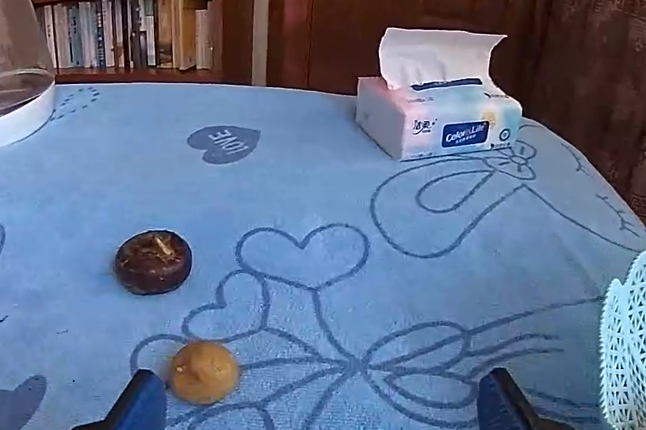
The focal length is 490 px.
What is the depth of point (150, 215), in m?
0.30
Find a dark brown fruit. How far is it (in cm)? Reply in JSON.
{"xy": [153, 261], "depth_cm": 24.0}
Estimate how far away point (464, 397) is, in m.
0.20
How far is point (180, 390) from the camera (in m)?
0.19
